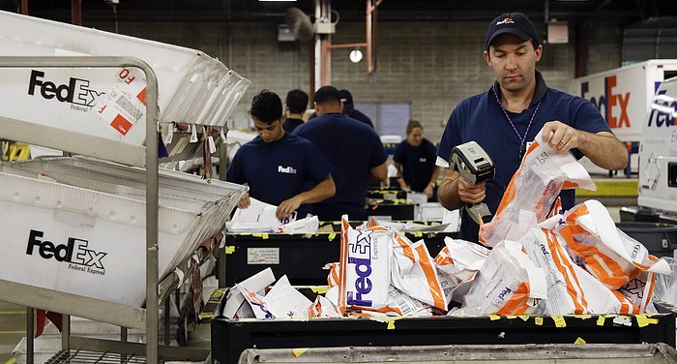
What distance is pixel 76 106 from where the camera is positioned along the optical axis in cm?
203

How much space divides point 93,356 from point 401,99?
14.7 meters

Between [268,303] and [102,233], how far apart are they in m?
0.47

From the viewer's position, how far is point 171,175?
8.70ft

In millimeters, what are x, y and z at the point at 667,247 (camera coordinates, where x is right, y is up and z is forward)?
(1846, -366, 4284)

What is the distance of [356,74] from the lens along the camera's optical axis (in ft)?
56.2

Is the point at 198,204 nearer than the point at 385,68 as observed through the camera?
Yes

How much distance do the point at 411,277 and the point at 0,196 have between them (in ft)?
3.55

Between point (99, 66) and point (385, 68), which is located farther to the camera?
point (385, 68)

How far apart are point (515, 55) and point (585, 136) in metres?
0.43

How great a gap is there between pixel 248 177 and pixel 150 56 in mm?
2242

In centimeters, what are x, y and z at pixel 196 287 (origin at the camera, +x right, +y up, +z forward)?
(-46, -34, 245)

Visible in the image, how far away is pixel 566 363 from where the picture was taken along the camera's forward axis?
1618mm

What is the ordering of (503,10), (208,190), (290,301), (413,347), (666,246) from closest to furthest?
1. (413,347)
2. (290,301)
3. (208,190)
4. (666,246)
5. (503,10)

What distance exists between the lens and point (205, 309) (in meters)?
2.12

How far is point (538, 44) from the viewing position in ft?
8.24

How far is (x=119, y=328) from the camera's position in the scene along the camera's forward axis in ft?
11.8

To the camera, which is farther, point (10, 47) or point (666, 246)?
point (666, 246)

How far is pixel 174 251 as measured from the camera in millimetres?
1998

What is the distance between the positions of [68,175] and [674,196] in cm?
541

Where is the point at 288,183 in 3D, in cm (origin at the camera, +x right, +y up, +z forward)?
(-28, -1, 422)

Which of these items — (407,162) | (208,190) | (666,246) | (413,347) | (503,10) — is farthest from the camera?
(503,10)

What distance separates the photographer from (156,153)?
1.92m
